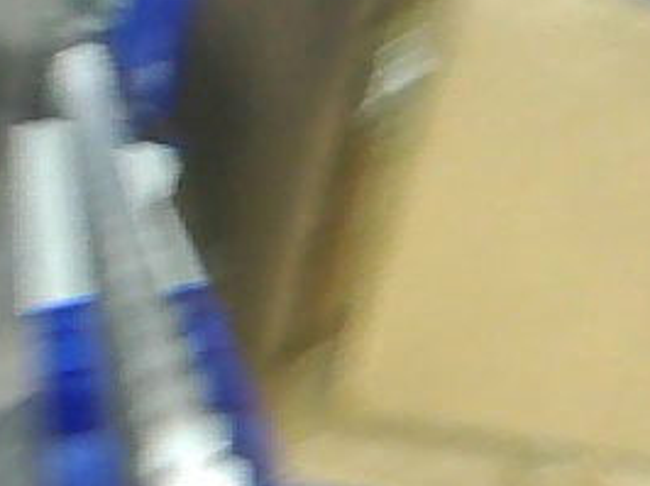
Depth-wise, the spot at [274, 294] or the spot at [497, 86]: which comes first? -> the spot at [497, 86]
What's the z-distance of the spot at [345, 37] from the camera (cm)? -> 42.5cm
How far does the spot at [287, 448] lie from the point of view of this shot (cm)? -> 41.1cm
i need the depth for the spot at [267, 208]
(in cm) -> 45.9cm
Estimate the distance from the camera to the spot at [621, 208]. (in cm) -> 40.2cm
